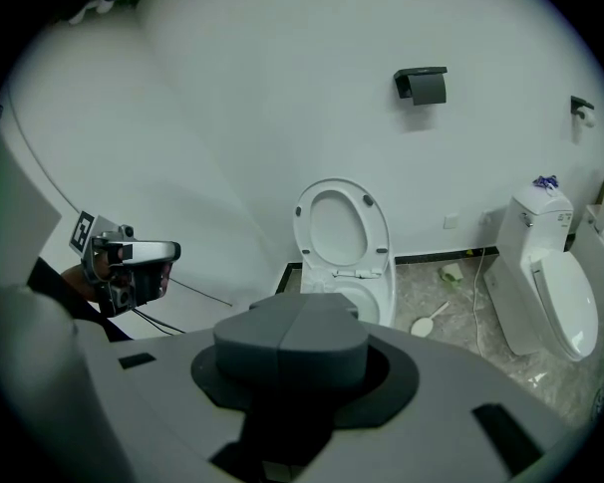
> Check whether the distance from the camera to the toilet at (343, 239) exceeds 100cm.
No.
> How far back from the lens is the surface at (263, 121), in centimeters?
I'd say 62cm.
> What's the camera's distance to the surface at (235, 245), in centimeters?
Somewhere near 95cm.
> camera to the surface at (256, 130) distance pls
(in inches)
Close to 26in.
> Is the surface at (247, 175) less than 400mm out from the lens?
No.
